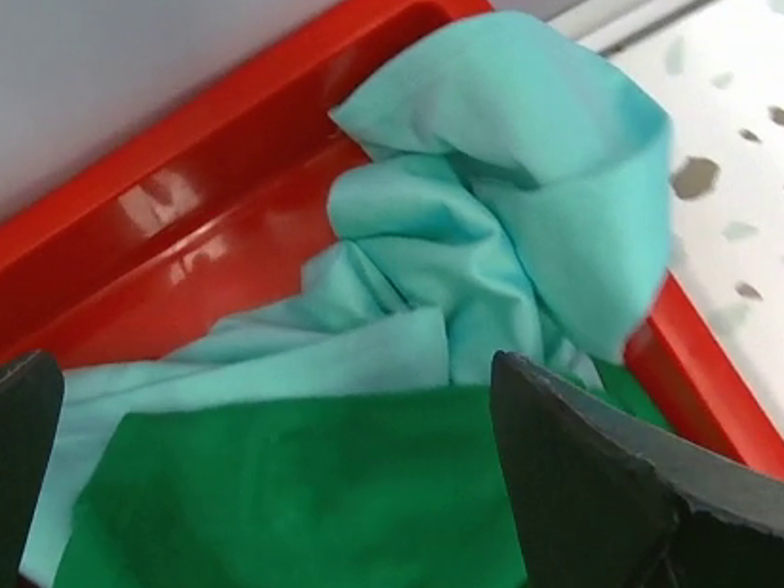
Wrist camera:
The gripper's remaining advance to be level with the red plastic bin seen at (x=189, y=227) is 132 mm.
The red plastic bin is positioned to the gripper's left.
